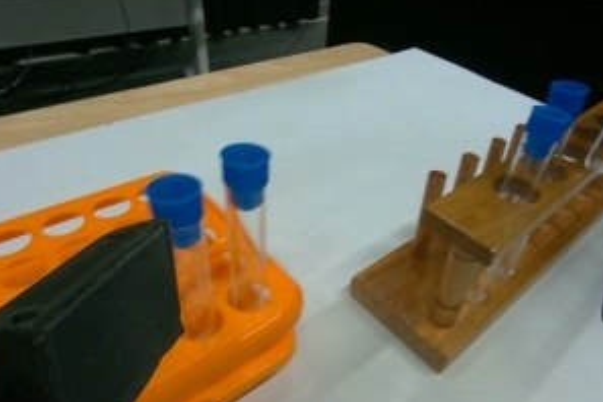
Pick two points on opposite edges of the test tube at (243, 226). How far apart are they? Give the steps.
Real span: about 1.4 cm
Edges: (226, 226), (264, 226)
Apparent span = 264 - 226 = 38 px
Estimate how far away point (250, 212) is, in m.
0.155
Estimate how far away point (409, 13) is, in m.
1.248
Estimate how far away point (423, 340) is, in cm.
22.1
